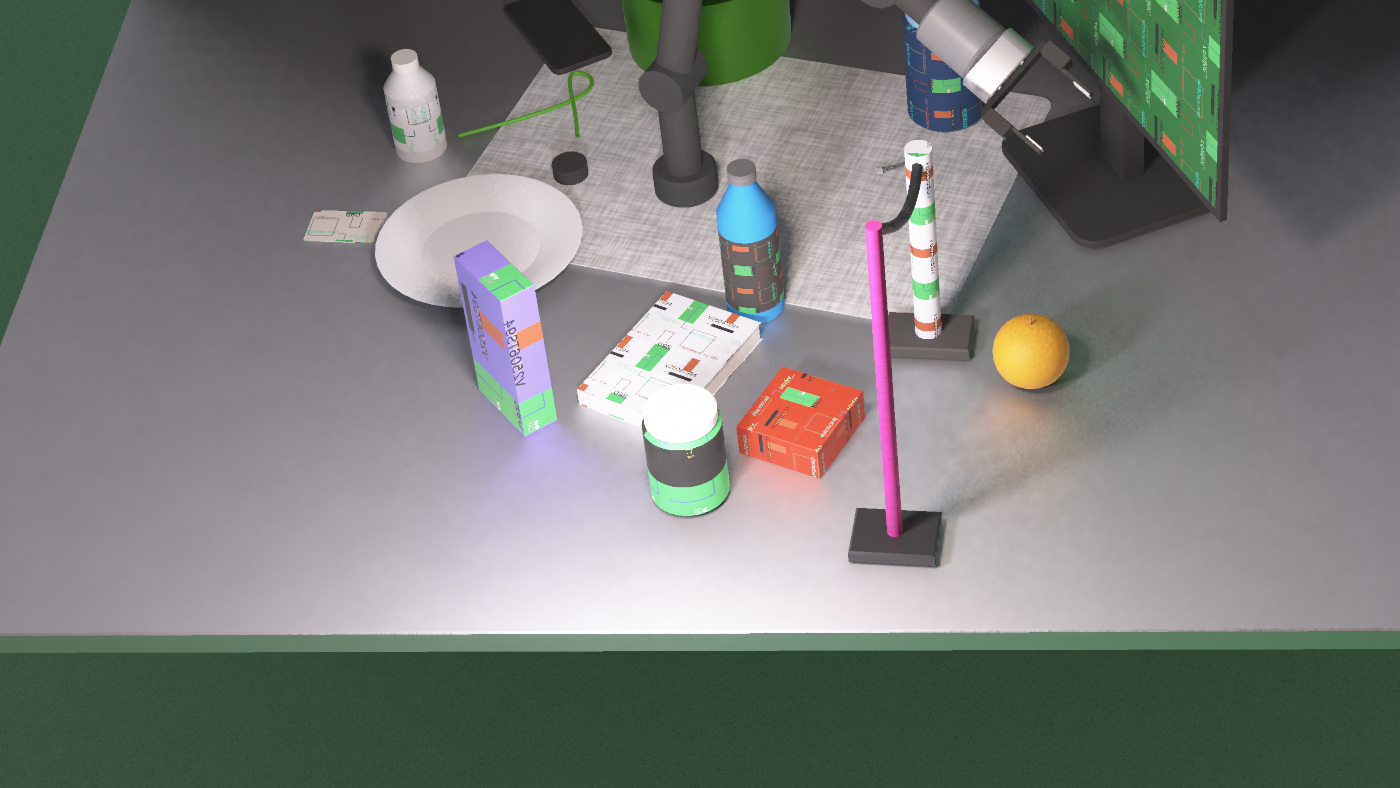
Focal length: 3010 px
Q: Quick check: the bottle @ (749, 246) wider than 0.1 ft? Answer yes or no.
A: Yes
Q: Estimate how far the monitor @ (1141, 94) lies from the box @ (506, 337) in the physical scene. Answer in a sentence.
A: That's roughly 2.4 ft.
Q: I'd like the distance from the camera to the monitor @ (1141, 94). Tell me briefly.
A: 10.3 ft, roughly.
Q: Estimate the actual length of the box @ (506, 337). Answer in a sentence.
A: It measures roughly 0.7 ft.
